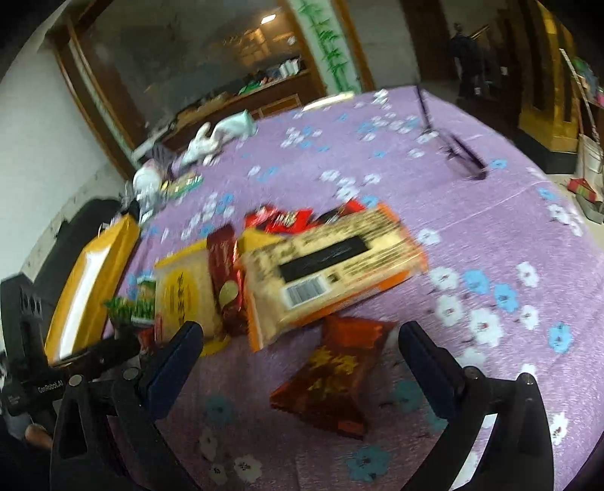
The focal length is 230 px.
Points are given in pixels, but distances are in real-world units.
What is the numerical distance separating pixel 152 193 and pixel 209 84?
1.170 m

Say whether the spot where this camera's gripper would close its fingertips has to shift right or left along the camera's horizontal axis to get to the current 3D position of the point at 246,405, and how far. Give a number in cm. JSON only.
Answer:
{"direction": "left", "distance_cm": 3.7}

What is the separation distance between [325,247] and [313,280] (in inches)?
1.02

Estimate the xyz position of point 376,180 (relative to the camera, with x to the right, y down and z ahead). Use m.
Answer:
(0.081, -0.081, 0.235)

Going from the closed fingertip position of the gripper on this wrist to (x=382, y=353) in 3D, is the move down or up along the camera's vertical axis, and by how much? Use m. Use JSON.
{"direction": "down", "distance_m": 0.022}

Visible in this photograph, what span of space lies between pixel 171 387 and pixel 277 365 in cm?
8.2

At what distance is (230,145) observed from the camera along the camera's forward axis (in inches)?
20.73

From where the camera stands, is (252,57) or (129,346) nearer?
(129,346)

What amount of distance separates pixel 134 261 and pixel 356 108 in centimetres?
52.5

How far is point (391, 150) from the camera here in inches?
10.49

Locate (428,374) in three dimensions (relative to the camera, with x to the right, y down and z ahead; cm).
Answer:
(5.1, 4.8, 7.4)

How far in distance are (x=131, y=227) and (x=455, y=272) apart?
18.73 inches

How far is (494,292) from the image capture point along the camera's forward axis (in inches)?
4.44

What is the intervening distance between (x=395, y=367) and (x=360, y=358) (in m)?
0.034

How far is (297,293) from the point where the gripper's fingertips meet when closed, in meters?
0.015

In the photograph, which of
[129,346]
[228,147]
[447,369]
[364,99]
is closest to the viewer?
[447,369]

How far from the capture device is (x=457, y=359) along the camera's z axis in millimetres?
101

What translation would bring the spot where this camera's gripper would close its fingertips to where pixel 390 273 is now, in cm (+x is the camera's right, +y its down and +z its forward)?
(5.4, -2.5, 0.5)

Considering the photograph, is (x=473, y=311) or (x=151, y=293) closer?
(x=473, y=311)

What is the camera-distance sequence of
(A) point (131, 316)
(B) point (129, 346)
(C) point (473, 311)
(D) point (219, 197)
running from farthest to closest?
(D) point (219, 197)
(A) point (131, 316)
(B) point (129, 346)
(C) point (473, 311)

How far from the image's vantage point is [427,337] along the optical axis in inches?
3.35

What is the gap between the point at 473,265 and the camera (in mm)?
132

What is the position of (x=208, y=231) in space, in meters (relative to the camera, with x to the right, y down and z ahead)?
(-0.119, -0.029, 0.280)

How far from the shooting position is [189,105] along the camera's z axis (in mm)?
1159

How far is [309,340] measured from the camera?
0.145 meters

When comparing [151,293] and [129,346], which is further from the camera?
[151,293]

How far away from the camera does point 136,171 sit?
4.597 ft
